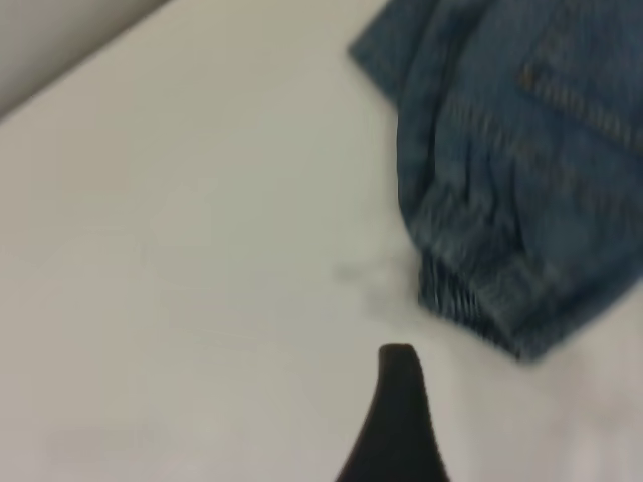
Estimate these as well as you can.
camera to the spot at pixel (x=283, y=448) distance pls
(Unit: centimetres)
approximately 42.9 cm
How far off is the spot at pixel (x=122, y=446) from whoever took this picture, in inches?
approximately 18.0 in
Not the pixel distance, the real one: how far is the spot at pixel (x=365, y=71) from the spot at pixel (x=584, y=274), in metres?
approximately 0.211 m
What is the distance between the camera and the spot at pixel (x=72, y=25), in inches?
approximately 20.8 in
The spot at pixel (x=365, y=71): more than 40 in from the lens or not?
no
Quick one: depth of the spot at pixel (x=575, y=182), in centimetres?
approximately 40.1 cm
